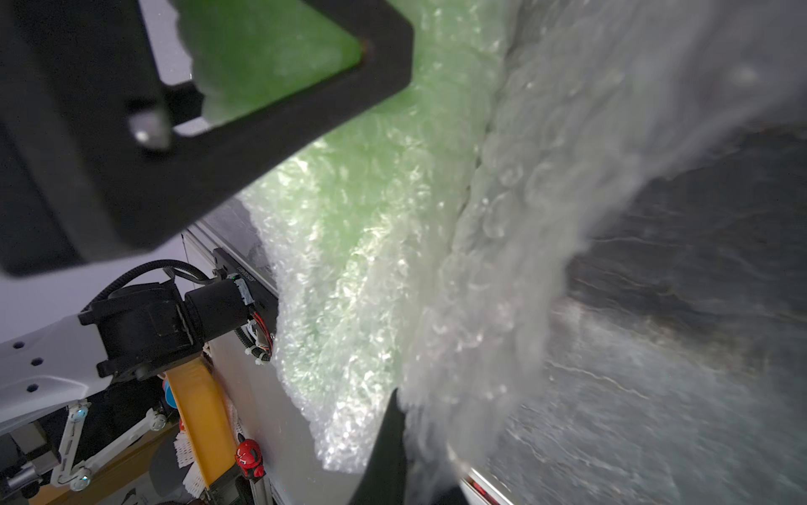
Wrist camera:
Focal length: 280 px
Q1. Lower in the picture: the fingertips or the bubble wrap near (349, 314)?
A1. the fingertips

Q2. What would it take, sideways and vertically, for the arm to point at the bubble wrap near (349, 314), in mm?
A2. left by 23 millimetres, up by 17 millimetres

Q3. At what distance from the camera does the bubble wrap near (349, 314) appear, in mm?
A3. approx. 109 millimetres

